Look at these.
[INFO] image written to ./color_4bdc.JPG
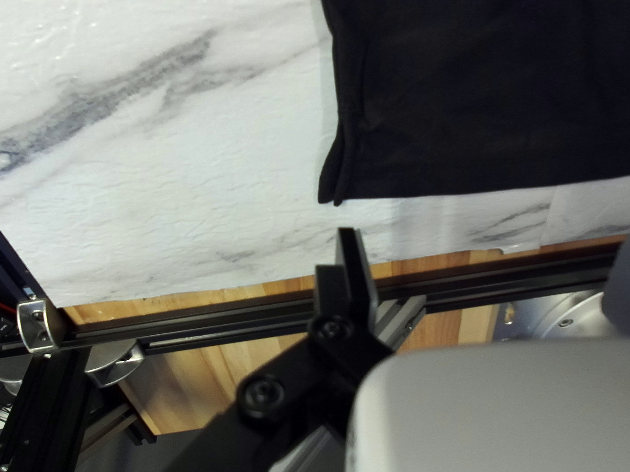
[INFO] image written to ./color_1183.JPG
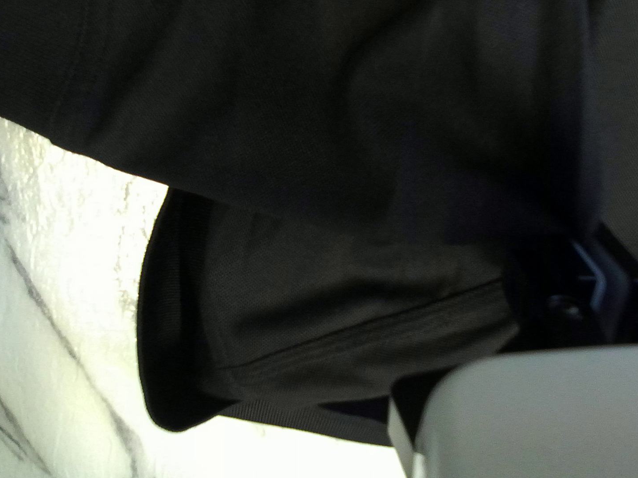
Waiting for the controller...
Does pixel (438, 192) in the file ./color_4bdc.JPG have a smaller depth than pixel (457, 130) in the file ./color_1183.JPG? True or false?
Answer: false
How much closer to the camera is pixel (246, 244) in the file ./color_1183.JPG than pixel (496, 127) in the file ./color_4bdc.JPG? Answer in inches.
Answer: 2.0
